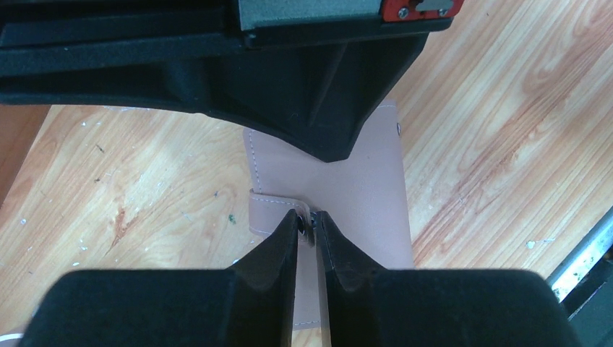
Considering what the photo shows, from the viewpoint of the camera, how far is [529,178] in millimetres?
169

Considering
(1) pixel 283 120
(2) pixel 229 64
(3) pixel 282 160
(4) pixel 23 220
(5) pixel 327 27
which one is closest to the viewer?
(5) pixel 327 27

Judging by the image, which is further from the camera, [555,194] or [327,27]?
[555,194]

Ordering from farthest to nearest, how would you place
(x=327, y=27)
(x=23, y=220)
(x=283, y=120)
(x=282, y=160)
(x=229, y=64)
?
(x=23, y=220) → (x=282, y=160) → (x=283, y=120) → (x=229, y=64) → (x=327, y=27)

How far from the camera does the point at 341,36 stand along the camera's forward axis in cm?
6.5

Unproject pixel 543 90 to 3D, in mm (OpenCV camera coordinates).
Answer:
(125, -47, 167)

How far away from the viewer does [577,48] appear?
165 millimetres

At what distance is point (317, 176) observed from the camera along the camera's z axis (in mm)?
164

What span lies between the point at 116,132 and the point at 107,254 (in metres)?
0.072

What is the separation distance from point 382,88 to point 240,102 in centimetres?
4.7

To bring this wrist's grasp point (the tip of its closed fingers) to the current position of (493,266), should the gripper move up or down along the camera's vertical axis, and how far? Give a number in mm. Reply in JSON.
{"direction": "down", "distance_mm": 31}

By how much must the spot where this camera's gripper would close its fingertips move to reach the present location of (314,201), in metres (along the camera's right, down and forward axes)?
(0.002, -0.006, 0.015)

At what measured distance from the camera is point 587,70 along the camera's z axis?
0.165m

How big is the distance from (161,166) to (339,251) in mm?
131

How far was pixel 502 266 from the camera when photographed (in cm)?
17.1

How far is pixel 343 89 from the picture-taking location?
11.0 cm

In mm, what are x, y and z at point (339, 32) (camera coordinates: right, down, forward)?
(6, -29, 64)

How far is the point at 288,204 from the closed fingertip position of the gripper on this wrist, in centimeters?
1.6

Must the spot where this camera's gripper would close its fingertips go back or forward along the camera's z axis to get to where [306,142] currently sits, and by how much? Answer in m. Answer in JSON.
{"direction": "back", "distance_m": 0.022}

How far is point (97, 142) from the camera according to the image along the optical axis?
0.180m

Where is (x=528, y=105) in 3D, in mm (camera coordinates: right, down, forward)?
(117, -39, 167)

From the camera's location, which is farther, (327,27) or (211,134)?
(211,134)

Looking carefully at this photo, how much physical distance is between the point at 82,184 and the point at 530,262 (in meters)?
0.259

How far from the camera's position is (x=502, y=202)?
0.557 feet

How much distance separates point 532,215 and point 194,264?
0.627 ft
